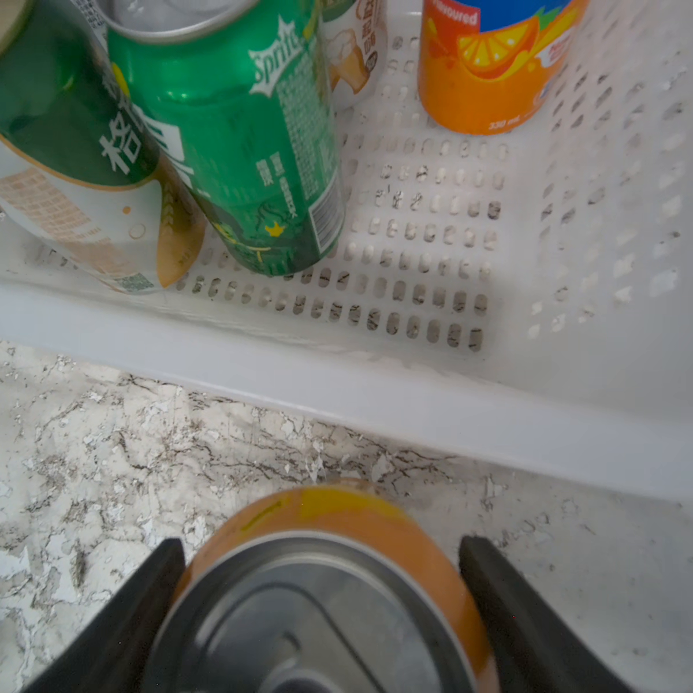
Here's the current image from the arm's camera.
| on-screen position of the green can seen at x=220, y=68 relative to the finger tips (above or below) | Above. |
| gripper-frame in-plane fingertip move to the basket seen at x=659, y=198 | Right 0.098 metres; up 0.073 metres. |
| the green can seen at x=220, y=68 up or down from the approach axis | Up. |
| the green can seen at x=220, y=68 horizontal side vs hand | Left. |
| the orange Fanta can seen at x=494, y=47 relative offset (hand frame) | Right 0.068 metres; up 0.117 metres; forward 0.119 metres. |
